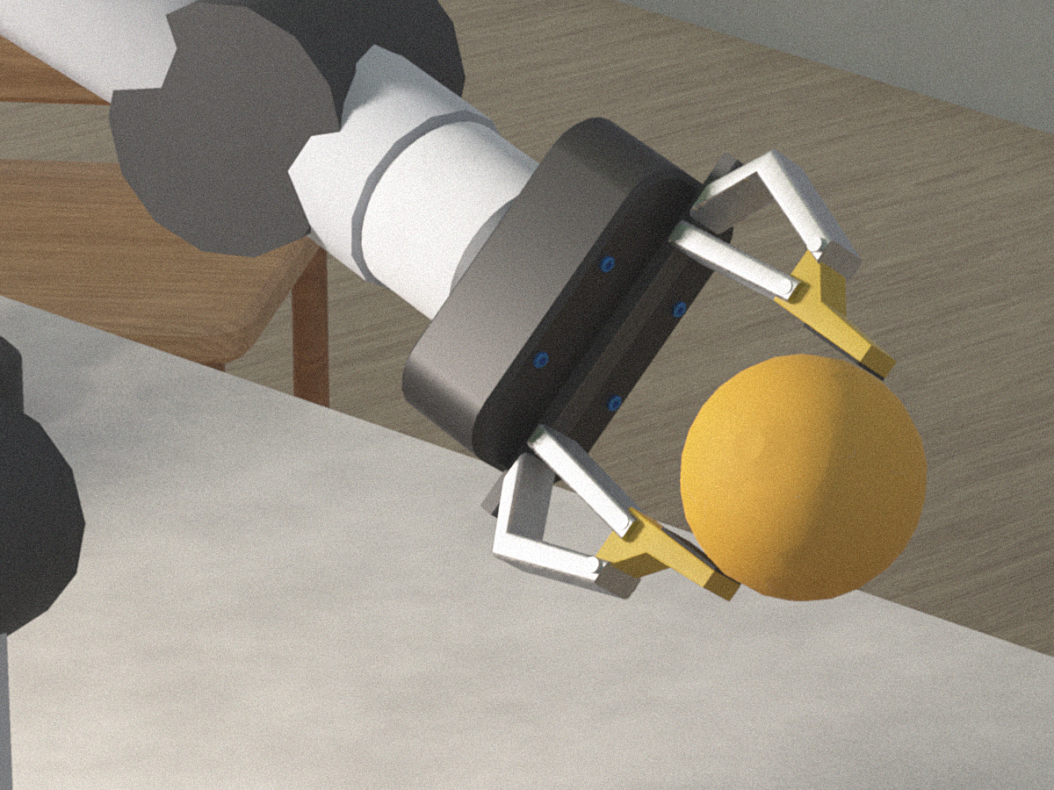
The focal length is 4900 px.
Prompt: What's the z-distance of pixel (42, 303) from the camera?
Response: 3.44 metres

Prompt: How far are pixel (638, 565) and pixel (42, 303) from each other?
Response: 2.06 metres

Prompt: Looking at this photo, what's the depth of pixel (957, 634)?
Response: 1.96 metres

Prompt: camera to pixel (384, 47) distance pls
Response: 1.51 metres

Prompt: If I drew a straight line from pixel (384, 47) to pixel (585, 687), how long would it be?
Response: 0.46 metres

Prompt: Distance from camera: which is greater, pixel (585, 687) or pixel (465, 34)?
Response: Pixel (465, 34)

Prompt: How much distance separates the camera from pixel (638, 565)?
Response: 1.41 metres

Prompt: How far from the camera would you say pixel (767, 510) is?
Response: 1.36 metres

